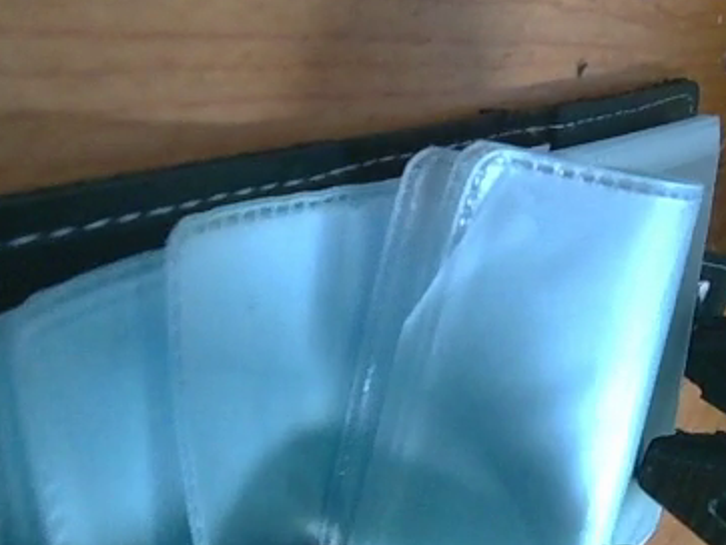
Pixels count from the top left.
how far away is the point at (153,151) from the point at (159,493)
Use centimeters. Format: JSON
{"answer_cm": 3.1}
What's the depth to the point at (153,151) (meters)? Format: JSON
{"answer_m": 0.074}
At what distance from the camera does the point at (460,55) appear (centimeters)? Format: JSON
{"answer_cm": 10.2}
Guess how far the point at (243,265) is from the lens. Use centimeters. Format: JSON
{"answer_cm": 7.6}
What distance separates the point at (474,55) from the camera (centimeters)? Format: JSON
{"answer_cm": 10.4}
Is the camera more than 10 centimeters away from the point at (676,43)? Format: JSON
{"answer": true}
